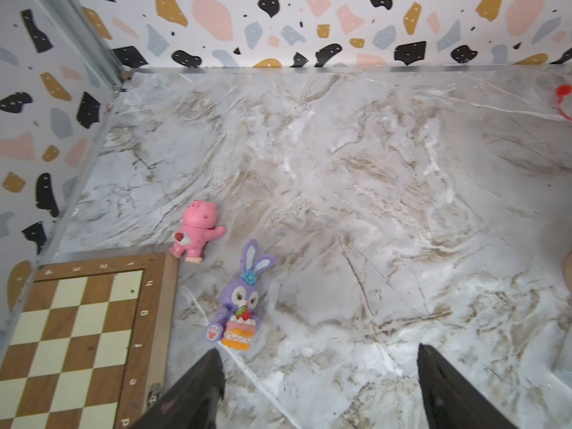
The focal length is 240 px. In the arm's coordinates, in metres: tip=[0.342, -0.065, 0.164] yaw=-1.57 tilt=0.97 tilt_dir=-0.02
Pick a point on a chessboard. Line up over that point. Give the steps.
Chessboard: at (76, 334)
Spot straight below the gripper: (317, 362)
Gap right in the picture ≈ -0.212 m
Gap up in the picture ≈ 0.020 m
Picture right, in the arm's axes = (cos(yaw), sin(yaw)) = (cos(-1.57), sin(-1.57)) = (0.001, -1.000)
Picture up, in the arm's axes = (-sin(yaw), cos(yaw)) = (1.000, 0.001)
Move = gap right * picture right + gap up * picture up = -0.212 * (0.001, -1.000) + 0.020 * (1.000, 0.001) = (0.020, 0.212) m
Goal = tip + move = (0.342, -0.065) + (0.020, 0.212) = (0.362, 0.147) m
Distance to move = sqrt(0.020^2 + 0.212^2) = 0.213 m
Lined up to begin with (within 0.02 m)? 0.213 >= 0.02, so no
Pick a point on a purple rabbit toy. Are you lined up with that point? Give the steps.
Purple rabbit toy: at (238, 297)
Spot straight below the gripper: (317, 362)
Gap right in the picture ≈ -0.075 m
Gap up in the picture ≈ 0.051 m
Picture right, in the arm's axes = (cos(yaw), sin(yaw)) = (cos(-1.57), sin(-1.57)) = (0.001, -1.000)
Picture up, in the arm's axes = (-sin(yaw), cos(yaw)) = (1.000, 0.001)
Move = gap right * picture right + gap up * picture up = -0.075 * (0.001, -1.000) + 0.051 * (1.000, 0.001) = (0.051, 0.075) m
Goal = tip + move = (0.342, -0.065) + (0.051, 0.075) = (0.393, 0.010) m
Distance to move = sqrt(0.051^2 + 0.075^2) = 0.091 m
Lined up (within 0.02 m)? 0.091 >= 0.02, so no
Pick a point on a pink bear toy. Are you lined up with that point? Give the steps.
Pink bear toy: at (196, 230)
Spot straight below the gripper: (317, 362)
Gap right in the picture ≈ -0.131 m
Gap up in the picture ≈ 0.118 m
Picture right, in the arm's axes = (cos(yaw), sin(yaw)) = (cos(-1.57), sin(-1.57)) = (0.001, -1.000)
Picture up, in the arm's axes = (-sin(yaw), cos(yaw)) = (1.000, 0.001)
Move = gap right * picture right + gap up * picture up = -0.131 * (0.001, -1.000) + 0.118 * (1.000, 0.001) = (0.118, 0.131) m
Goal = tip + move = (0.342, -0.065) + (0.118, 0.131) = (0.460, 0.066) m
Distance to move = sqrt(0.118^2 + 0.131^2) = 0.176 m
Lined up (within 0.02 m)? 0.176 >= 0.02, so no
